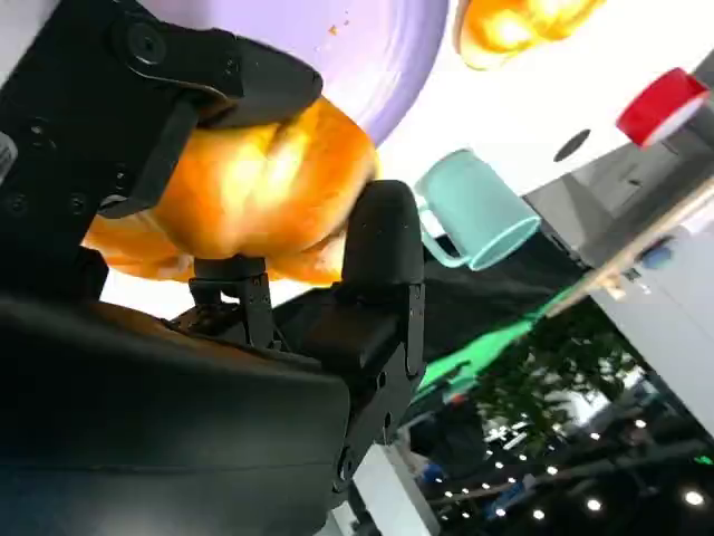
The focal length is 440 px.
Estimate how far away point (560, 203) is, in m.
2.224
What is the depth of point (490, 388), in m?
4.149
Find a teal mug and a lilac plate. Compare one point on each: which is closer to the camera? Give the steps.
Teal mug: pixel (484, 218), depth ≈ 37.5 cm
Lilac plate: pixel (373, 49), depth ≈ 24.0 cm
Compare the depths: 24.0 < 37.5
Closer to the camera: lilac plate
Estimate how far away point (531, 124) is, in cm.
44.8
